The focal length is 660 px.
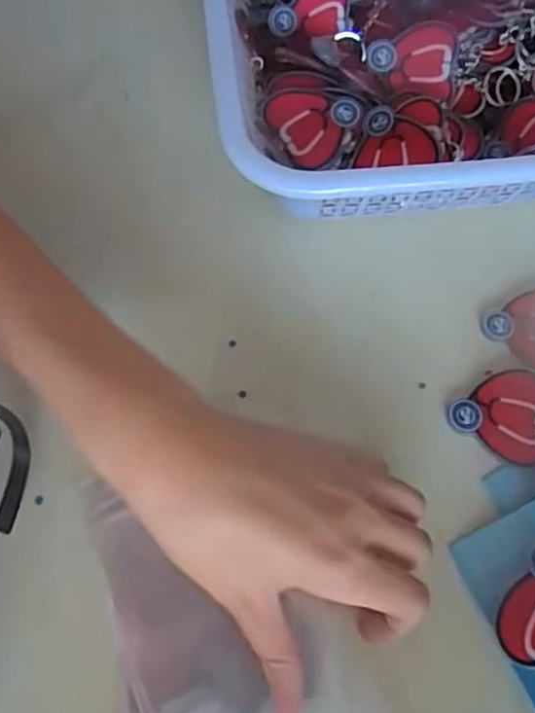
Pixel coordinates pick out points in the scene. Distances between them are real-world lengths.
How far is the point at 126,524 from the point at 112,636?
0.151 ft

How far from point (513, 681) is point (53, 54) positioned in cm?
47.5

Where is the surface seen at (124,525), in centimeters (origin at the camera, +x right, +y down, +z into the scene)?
(-6.7, 7.7, 33.3)

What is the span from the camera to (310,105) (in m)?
0.365

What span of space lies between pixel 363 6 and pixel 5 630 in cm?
38.9

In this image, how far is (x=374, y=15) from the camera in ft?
1.277

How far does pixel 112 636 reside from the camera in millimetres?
316

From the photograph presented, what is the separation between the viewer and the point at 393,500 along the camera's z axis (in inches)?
11.69

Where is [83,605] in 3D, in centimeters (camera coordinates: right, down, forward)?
(-8.2, 10.8, 32.2)

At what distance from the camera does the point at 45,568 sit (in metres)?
0.329

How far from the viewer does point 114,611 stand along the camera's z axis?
1.051 ft

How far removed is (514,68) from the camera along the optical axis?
1.218 feet

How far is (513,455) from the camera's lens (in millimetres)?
342

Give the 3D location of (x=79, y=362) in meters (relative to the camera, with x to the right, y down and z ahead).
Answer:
(-0.074, 0.000, 0.270)

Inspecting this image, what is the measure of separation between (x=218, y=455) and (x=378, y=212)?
0.185 meters

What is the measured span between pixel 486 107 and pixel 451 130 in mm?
49

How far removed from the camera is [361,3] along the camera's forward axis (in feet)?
1.264

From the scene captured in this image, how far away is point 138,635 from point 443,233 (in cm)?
26.2
